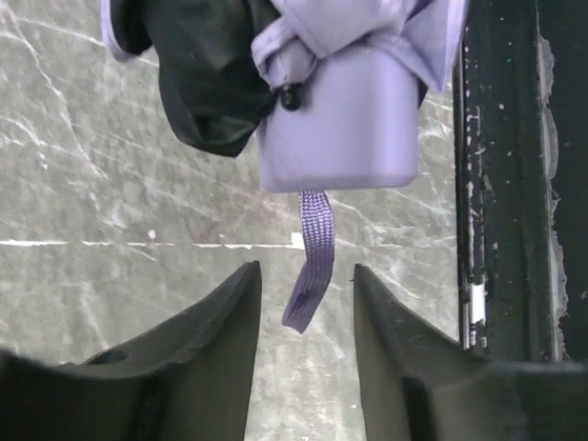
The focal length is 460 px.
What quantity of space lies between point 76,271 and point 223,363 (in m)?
0.351

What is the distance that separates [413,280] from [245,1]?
1.056 feet

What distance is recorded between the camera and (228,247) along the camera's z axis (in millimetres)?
385

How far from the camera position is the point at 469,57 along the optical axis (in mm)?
382

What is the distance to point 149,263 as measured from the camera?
1.288 ft

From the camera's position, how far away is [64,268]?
1.320 feet

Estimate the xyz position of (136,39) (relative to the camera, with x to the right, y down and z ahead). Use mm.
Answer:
(-27, -31, 80)

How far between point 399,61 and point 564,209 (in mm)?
338

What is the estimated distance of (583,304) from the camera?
332mm

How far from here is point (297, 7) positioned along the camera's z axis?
0.061m

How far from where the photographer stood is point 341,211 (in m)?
0.376

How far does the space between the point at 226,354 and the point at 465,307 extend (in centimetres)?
29.6

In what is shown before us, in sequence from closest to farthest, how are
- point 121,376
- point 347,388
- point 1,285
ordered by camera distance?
point 121,376 < point 347,388 < point 1,285

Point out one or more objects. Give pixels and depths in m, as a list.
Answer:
- pale blocky handle [339,122]: 0.075 m

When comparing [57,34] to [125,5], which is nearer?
[125,5]

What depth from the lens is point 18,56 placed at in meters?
0.446

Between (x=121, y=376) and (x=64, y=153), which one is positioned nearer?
(x=121, y=376)

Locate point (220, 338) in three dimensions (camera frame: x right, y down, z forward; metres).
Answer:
(-0.014, 0.023, 0.091)
